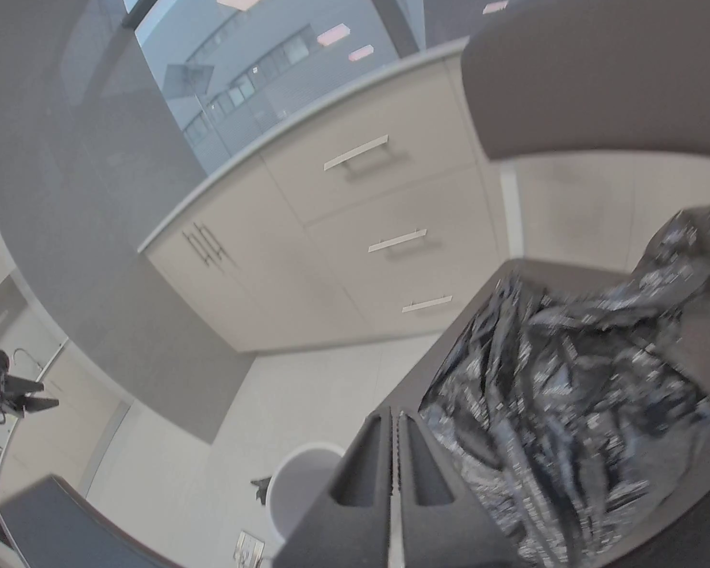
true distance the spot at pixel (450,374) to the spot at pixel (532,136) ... 30 cm
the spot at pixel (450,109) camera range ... 38 cm
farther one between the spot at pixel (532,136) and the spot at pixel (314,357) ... the spot at pixel (314,357)
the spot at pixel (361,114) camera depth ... 44 cm
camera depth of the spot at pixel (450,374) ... 23 cm
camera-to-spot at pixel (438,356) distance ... 29 cm
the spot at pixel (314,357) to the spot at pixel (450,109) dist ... 103 cm
